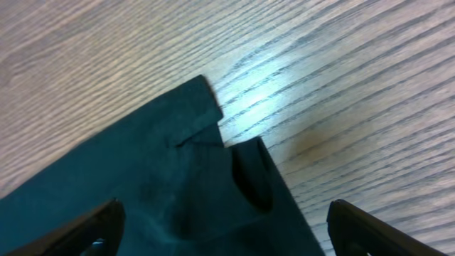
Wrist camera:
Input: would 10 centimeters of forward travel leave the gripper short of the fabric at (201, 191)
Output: Nope
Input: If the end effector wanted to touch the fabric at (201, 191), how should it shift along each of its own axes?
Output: It's 1.8 centimeters left, 4.1 centimeters down and 6.1 centimeters forward in the gripper's frame.
